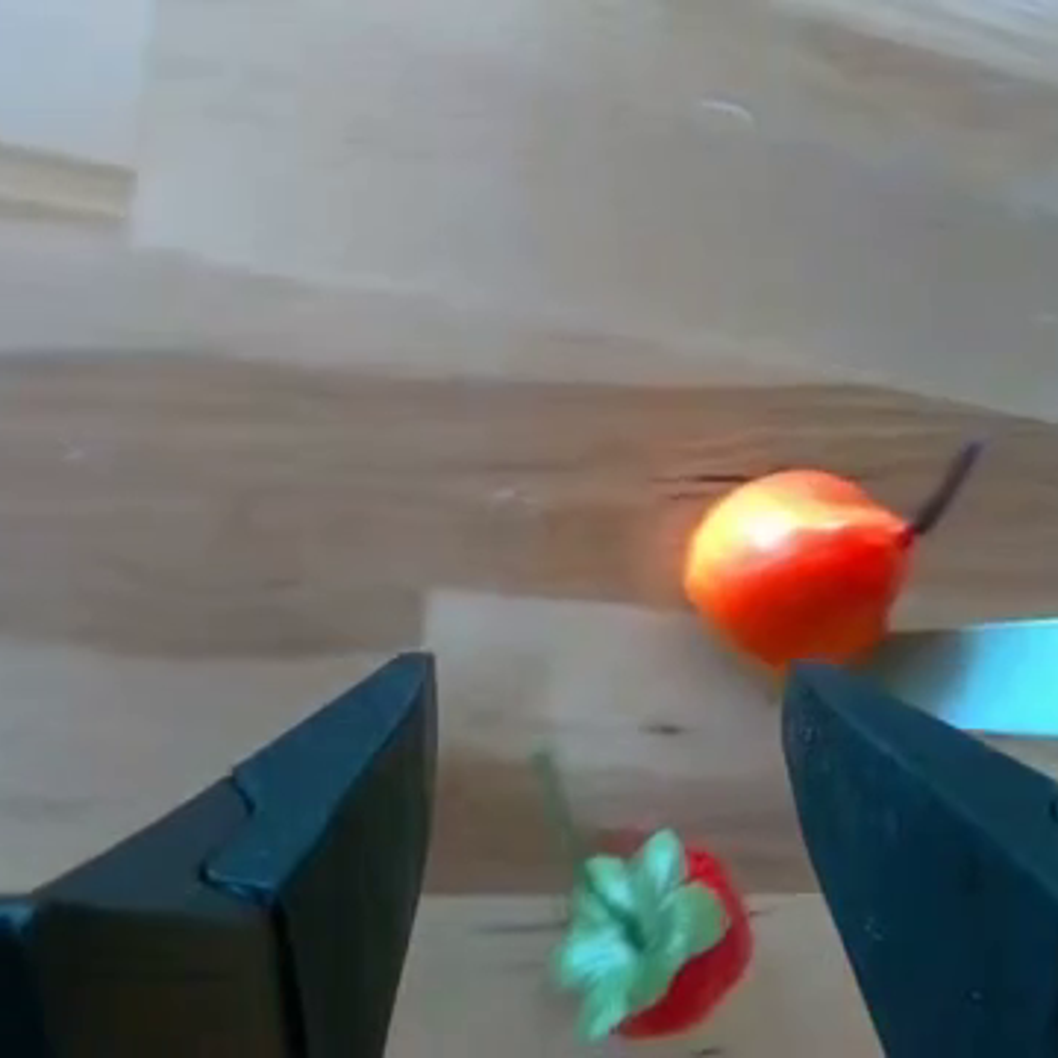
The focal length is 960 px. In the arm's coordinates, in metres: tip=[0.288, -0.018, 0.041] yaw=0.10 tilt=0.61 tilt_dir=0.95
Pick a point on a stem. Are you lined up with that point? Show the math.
Stem: at (962, 465)
Where the gripper would land, going straight down: (489, 687)
Error right in the image ≈ 0.091 m
Error up in the image ≈ 0.037 m
Image right, in the arm's axes = (cos(yaw), sin(yaw)) = (cos(0.10), sin(0.10)) = (0.995, 0.100)
Image up, in the arm's axes = (-sin(yaw), cos(yaw)) = (-0.100, 0.995)
Move = error right × image right + error up × image up = 0.091 × (0.995, 0.100) + 0.037 × (-0.100, 0.995) = (0.087, 0.046) m
Target = tip + move = (0.288, -0.018) + (0.087, 0.046) = (0.375, 0.028) m
Distance to move = √(0.087² + 0.046²) = 0.098 m
Lined up (within 0.02 m)? 0.098 ≥ 0.02, so no
